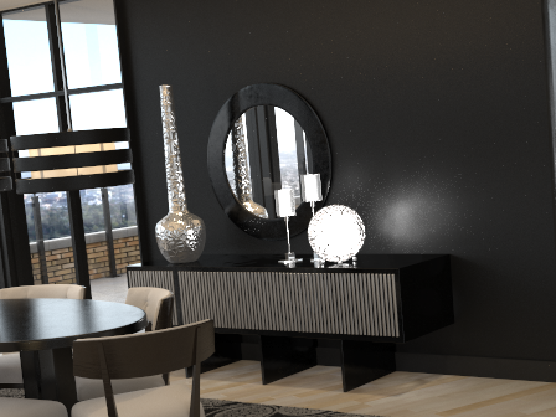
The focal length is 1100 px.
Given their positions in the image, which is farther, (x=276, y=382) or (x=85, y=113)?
(x=85, y=113)

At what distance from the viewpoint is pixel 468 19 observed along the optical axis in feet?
21.3

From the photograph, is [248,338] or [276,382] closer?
[276,382]

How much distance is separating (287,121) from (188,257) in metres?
1.15

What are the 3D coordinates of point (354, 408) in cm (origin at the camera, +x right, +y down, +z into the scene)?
(44, 114, 618)

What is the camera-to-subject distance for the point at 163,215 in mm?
8198

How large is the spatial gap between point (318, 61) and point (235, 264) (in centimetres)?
143

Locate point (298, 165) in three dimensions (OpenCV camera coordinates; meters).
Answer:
(0.14, -0.28, 7.35)

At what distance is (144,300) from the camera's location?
6082 millimetres

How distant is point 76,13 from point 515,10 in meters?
3.66

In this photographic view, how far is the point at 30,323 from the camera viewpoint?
5.42m

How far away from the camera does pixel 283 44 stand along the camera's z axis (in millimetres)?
7338

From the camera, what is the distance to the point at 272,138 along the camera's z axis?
746cm

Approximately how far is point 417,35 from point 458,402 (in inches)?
88.0

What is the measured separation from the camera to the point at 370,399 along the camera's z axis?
6371mm

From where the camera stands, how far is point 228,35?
7617 mm

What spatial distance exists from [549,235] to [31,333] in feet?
9.82

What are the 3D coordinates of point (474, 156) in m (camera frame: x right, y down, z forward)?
(1.18, -0.31, 6.55)

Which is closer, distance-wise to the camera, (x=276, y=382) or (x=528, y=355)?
(x=528, y=355)

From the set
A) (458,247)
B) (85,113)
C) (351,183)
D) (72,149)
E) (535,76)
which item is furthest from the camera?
(85,113)

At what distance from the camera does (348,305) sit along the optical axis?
6.50m

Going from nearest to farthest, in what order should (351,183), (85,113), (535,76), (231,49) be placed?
(535,76)
(351,183)
(231,49)
(85,113)

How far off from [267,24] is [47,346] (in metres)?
3.24
